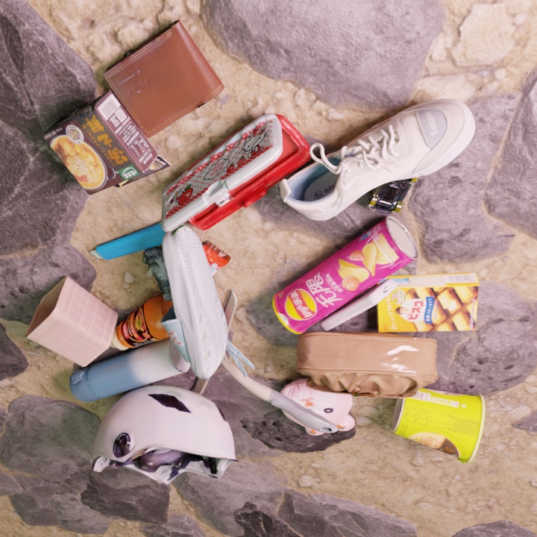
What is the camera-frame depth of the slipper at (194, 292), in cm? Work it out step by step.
Edges: (169, 232), (210, 377)
True span parallel to the image plane ≈ 21.8 cm
Apparent span = √((210 − 169)² + (377 − 232)²) = 151 px
Focal length ≈ 680 px
Depth = focal length × true span / apparent span = 680 × 21.8 / 151 = 98.2 cm
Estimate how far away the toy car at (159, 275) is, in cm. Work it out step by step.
Edges: (154, 247), (166, 300)
True span parallel to the image plane ≈ 8.3 cm
Apparent span = √((166 − 154)² + (300 − 247)²) = 54 px
Depth = focal length × true span / apparent span = 680 × 8.3 / 54 = 104.5 cm
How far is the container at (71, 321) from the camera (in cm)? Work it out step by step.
Edges: (39, 303), (111, 340)
True span parallel to the image plane ≈ 13.1 cm
Apparent span = √((111 − 39)² + (340 − 303)²) = 81 px
Depth = focal length × true span / apparent span = 680 × 13.1 / 81 = 110.0 cm
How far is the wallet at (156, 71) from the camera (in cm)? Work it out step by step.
Edges: (123, 107), (202, 53)
True span parallel to the image plane ≈ 11.7 cm
Apparent span = √((202 − 123)² + (107 − 53)²) = 96 px
Depth = focal length × true span / apparent span = 680 × 11.7 / 96 = 82.9 cm
